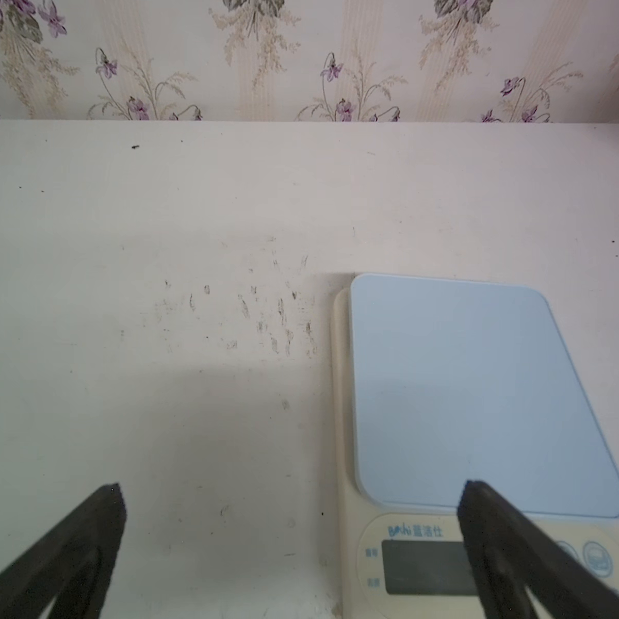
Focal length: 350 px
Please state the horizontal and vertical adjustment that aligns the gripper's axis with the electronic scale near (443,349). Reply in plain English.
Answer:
You'd move 3.3 inches to the right and 0.8 inches down.
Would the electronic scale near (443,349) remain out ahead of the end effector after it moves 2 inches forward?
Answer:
Yep.
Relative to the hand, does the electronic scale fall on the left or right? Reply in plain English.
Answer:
right
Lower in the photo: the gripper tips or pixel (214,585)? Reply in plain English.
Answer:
Pixel (214,585) is lower in the photo.
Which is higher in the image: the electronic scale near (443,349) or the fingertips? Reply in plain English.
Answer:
The electronic scale near (443,349) is higher in the image.
